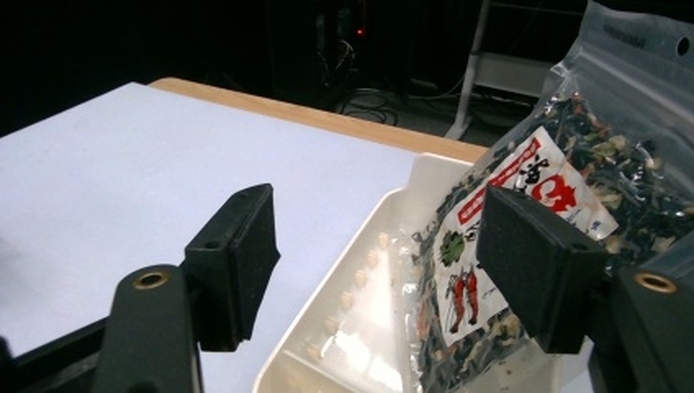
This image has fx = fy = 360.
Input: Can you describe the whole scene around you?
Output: My two black gripper fingers are open above a white tabletop with a wood-coloured edge. An off-white tray holds a clear bag of dark, dried-looking pieces with a red and white label. Behind the table it is dark, with some cables and a metal frame on the floor.
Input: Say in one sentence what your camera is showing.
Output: A clear plastic bag of dark, dried-looking food leans in an off-white tray on a white-topped table, with two black gripper fingers in front.
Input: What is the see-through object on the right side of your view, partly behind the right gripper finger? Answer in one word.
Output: Bag
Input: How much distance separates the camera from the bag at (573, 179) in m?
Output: 0.182 m
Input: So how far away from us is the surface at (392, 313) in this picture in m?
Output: 0.293 m
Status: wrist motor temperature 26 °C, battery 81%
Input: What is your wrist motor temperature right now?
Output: 26 °C
